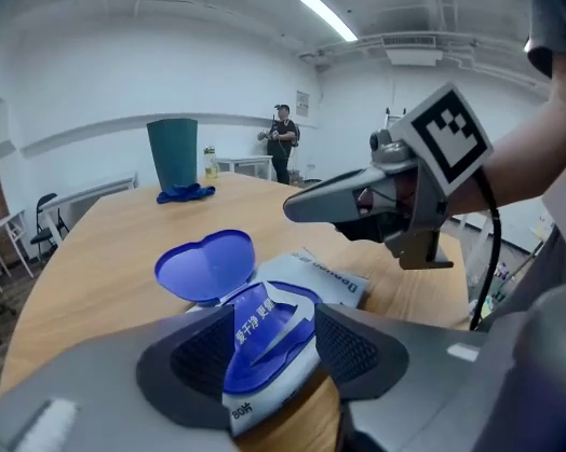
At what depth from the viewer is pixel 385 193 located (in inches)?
4.44

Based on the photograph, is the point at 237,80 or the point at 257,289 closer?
the point at 257,289

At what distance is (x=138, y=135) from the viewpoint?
1.58 meters

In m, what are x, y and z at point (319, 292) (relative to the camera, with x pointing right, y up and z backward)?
(0.035, -0.064, -0.147)

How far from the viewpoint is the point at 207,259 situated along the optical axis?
16.0 centimetres

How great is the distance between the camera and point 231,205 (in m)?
0.45

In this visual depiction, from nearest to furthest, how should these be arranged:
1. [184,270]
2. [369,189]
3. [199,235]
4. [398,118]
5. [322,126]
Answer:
[369,189] < [184,270] < [199,235] < [398,118] < [322,126]

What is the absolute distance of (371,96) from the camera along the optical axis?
2698 millimetres

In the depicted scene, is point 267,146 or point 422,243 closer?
point 422,243

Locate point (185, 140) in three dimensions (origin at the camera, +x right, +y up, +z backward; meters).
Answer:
(-0.376, 0.333, -0.526)

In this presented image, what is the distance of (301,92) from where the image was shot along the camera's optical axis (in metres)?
3.04

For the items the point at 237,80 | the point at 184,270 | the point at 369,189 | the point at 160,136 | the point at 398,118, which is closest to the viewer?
the point at 369,189

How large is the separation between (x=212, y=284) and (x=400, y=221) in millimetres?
187

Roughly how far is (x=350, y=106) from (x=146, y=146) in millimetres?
4034

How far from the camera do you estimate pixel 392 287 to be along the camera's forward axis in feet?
0.61

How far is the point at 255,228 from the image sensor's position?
329 mm

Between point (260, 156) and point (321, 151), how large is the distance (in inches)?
82.27

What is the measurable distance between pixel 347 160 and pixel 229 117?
2.69 metres

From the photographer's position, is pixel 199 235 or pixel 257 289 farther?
pixel 199 235

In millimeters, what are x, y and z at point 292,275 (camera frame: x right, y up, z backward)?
(10, -52, -165)

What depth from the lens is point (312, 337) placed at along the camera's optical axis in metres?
0.11

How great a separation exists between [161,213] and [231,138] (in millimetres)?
2704

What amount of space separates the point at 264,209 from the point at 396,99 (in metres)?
3.95
